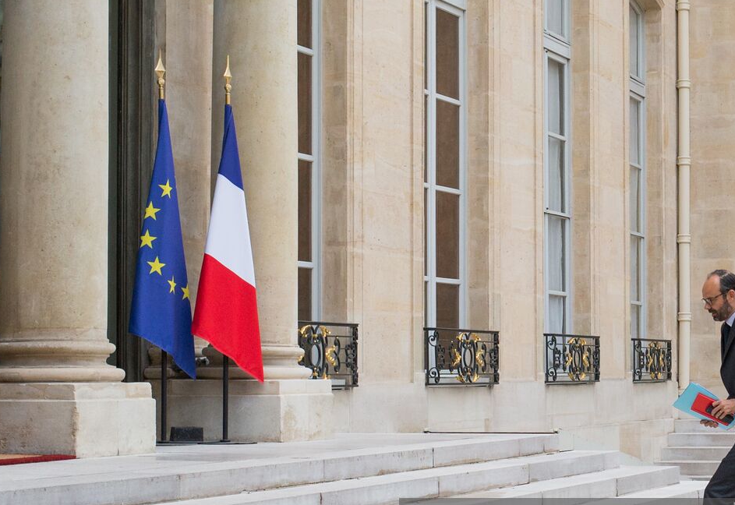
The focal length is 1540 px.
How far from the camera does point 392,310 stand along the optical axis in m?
11.0

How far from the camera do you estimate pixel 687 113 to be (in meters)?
17.2

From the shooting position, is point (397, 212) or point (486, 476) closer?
point (486, 476)

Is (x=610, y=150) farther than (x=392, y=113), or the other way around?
(x=610, y=150)

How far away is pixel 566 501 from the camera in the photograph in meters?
8.14

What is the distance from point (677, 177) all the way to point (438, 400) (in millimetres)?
6566

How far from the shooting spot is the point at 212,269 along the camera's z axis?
814 cm

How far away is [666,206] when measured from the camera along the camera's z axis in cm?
1690

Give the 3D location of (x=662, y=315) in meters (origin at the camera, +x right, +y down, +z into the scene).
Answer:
(3.22, 0.68, 16.76)

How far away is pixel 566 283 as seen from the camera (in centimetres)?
1470

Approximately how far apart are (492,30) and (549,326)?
3051 mm

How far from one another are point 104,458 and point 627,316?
30.8 ft

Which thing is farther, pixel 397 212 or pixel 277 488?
pixel 397 212

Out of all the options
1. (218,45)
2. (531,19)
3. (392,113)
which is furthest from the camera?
(531,19)

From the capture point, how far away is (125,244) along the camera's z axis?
8957mm

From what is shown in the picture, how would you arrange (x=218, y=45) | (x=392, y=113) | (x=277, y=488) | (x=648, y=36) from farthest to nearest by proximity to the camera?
(x=648, y=36) → (x=392, y=113) → (x=218, y=45) → (x=277, y=488)

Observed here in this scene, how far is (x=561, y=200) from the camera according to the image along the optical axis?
1467 centimetres

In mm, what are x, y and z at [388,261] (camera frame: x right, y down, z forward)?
(151, 64, 11002)

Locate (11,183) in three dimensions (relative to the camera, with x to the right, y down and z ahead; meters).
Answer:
(-1.69, -0.33, 7.28)

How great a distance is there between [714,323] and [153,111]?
9.50 meters

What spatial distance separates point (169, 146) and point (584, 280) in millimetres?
7370

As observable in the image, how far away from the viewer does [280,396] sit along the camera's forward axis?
28.3 feet

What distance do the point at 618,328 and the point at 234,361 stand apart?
7.77 meters
